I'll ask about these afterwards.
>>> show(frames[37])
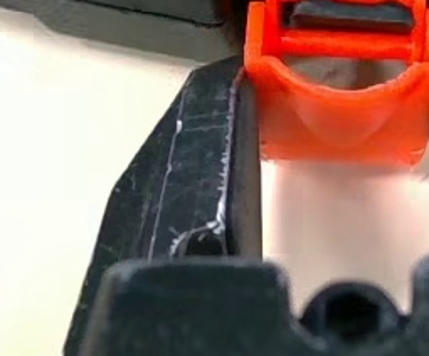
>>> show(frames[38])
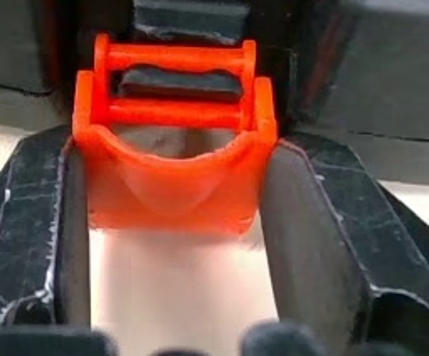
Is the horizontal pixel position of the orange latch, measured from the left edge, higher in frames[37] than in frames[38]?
yes

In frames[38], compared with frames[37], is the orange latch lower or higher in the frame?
lower

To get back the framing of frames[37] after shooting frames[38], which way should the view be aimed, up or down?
down

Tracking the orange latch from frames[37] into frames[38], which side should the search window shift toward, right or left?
left

